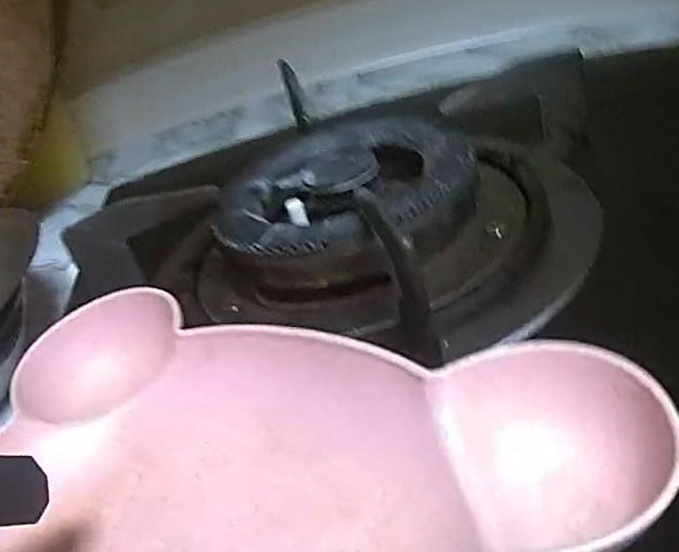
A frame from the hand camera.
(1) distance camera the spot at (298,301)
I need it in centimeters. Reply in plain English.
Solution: From the lens, the spot at (298,301) is about 29.6 cm away.
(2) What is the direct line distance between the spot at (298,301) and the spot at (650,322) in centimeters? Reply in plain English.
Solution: distance from the spot at (298,301) to the spot at (650,322) is roughly 13.0 cm
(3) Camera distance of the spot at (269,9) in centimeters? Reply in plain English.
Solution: In this image, the depth of the spot at (269,9) is roughly 54.9 cm.
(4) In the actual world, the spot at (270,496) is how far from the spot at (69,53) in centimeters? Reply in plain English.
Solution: The distance of the spot at (270,496) from the spot at (69,53) is about 44.1 cm.
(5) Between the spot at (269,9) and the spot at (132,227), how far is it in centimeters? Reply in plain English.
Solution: The Euclidean distance from the spot at (132,227) to the spot at (269,9) measures 29.3 cm.
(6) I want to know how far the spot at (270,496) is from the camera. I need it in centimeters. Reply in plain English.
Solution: The spot at (270,496) has a depth from the camera of 22.8 cm.
